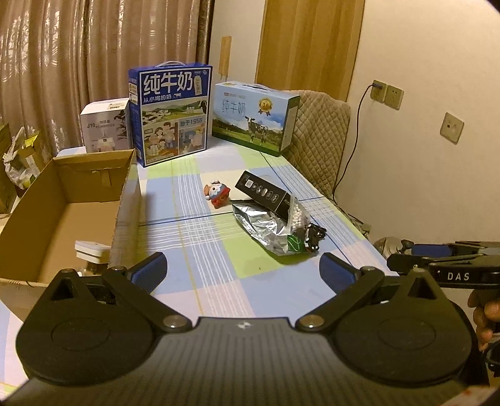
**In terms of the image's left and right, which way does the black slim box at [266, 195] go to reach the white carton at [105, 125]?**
Left.

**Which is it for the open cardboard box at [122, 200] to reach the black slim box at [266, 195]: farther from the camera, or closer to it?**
Farther.

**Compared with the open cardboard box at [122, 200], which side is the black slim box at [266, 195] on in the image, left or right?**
Right.

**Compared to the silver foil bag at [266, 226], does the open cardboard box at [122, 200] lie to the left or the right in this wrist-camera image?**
Left.

